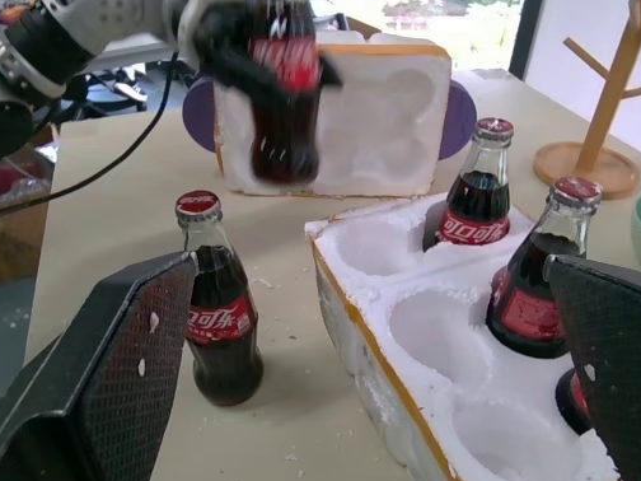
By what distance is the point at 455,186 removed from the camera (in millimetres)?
393

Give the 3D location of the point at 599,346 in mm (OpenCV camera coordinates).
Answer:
(46, 18, 85)

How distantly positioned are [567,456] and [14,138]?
0.439 meters

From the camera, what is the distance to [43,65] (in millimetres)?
369

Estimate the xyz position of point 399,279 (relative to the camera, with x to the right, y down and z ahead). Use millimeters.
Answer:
(56, 27, 358)

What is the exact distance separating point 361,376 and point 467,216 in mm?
143

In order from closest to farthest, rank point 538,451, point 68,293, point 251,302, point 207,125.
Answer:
point 538,451, point 251,302, point 68,293, point 207,125

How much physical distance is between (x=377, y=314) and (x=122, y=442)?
275 millimetres

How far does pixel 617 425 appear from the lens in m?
0.080

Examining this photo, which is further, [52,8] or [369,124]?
[369,124]

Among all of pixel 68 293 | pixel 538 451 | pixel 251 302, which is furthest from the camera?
pixel 68 293

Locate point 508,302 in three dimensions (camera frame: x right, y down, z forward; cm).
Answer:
(12.4, 4.1, 33.8)

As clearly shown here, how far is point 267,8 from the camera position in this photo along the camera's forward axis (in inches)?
11.64

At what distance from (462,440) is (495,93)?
2.326 feet

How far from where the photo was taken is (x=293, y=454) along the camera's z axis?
35.4 centimetres

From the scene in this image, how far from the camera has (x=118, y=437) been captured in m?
0.065

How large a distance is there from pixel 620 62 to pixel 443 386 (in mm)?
487

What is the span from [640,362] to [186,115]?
0.585 meters

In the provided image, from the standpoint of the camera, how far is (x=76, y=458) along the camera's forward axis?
5.8cm

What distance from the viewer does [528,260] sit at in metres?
0.321

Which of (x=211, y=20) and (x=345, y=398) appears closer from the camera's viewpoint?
(x=211, y=20)

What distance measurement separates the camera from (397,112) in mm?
559

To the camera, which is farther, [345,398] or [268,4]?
[345,398]
